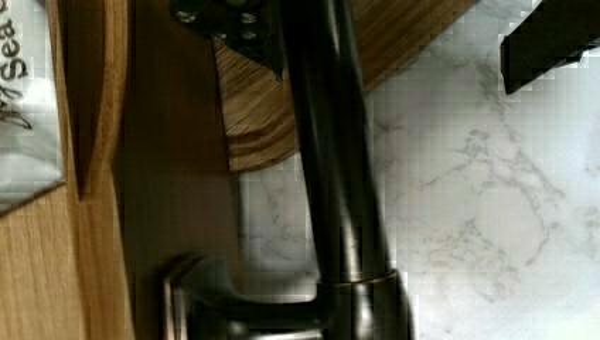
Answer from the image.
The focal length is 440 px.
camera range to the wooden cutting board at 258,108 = 19.8 centimetres
